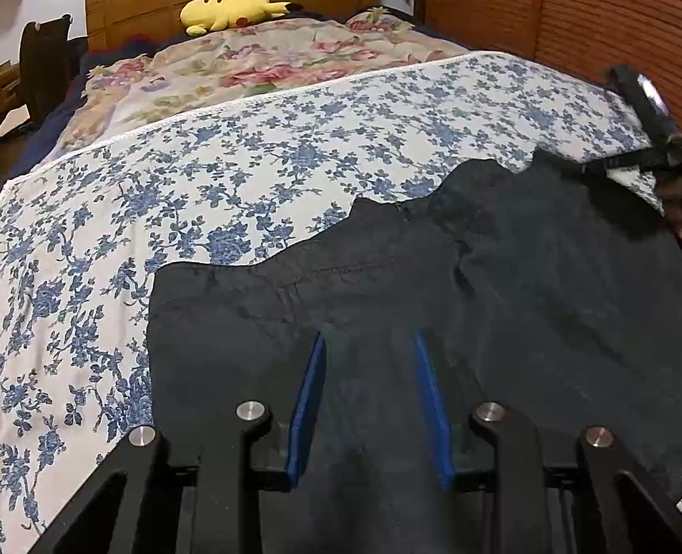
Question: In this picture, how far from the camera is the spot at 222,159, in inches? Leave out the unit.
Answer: 19.4

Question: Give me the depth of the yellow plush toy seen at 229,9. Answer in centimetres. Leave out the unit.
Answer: 119.4

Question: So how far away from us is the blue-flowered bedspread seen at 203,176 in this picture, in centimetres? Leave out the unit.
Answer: 46.1

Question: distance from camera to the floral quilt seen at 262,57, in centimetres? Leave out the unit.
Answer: 101.3

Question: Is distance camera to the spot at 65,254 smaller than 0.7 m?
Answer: yes

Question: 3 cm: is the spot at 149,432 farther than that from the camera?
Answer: yes

